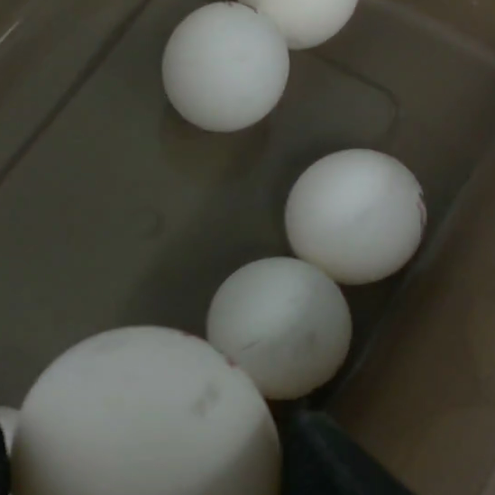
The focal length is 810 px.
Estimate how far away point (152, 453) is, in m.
0.108
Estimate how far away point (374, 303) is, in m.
0.269
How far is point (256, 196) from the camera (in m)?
0.285
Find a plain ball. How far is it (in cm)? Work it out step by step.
Location: (226, 50)
Edge pixels: (225, 3), (225, 131)
Apparent span = 131 - 3 = 128 px
Real span: about 4.2 cm
Distance = focal length * real span / apparent span = 810 * 4.2 / 128 = 26.6 cm
